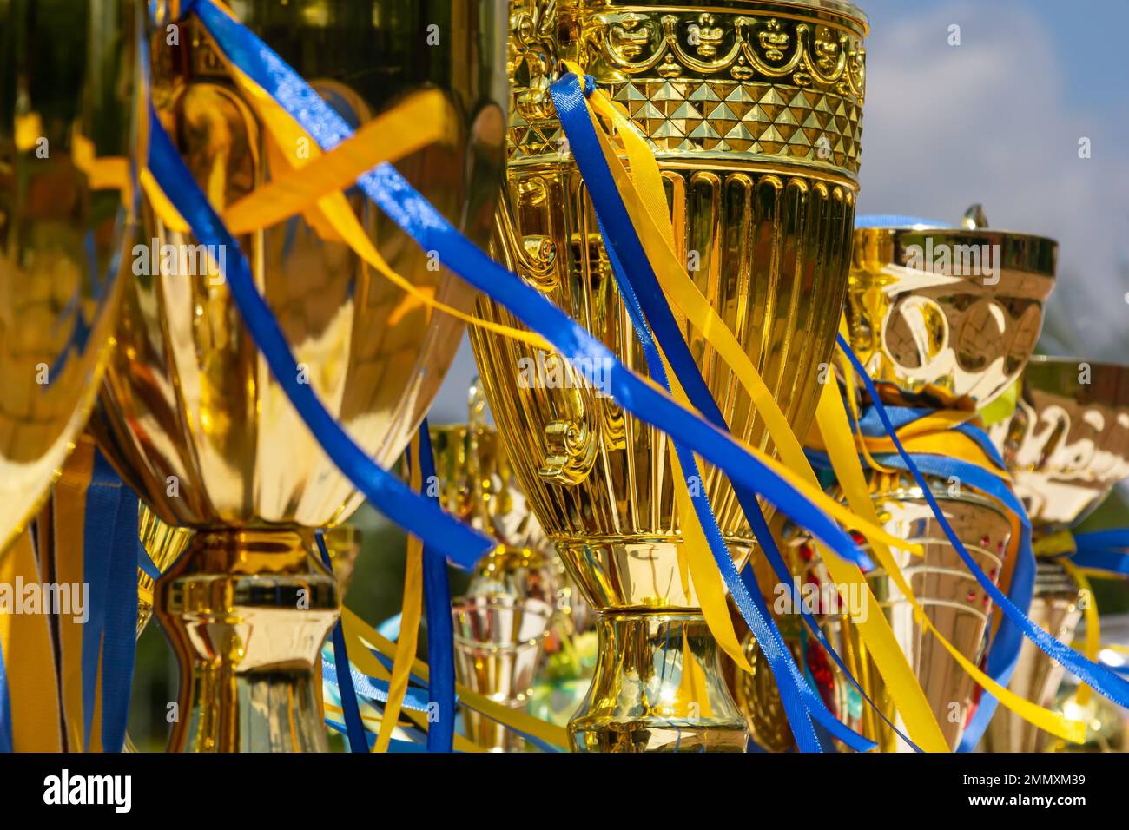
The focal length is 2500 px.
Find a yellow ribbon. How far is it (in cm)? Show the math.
Location: (764, 403)
Endpoints: (578, 70), (928, 747)
Span in the image = √((928 − 578)² + (747 − 70)²) = 762 px
Real span ≈ 27.5 cm
Distance from the camera = focal length × real span ÷ span in the image = 2500 × 27.5 ÷ 762 = 90.2 cm
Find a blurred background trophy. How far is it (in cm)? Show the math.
Location: (943, 368)
Endpoints: (907, 747), (970, 210)
Span in the image = √((970 − 907)² + (747 − 210)²) = 541 px
Real span ≈ 26.9 cm
Distance from the camera = focal length × real span ÷ span in the image = 2500 × 26.9 ÷ 541 = 124.3 cm
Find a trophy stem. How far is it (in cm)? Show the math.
Location: (247, 642)
Endpoints: (245, 530), (249, 750)
Span in the image = √((249 − 245)² + (750 − 530)²) = 220 px
Real span ≈ 6.7 cm
Distance from the camera = focal length × real span ÷ span in the image = 2500 × 6.7 ÷ 220 = 76.1 cm
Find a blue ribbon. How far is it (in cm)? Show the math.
Location: (696, 391)
Endpoints: (561, 80), (815, 747)
Span in the image = √((815 − 561)² + (747 − 80)²) = 714 px
Real span ≈ 25.6 cm
Distance from the camera = focal length × real span ÷ span in the image = 2500 × 25.6 ÷ 714 = 89.6 cm
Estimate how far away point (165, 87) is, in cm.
73.7
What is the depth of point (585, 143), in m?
0.902
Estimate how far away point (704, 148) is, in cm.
94.3
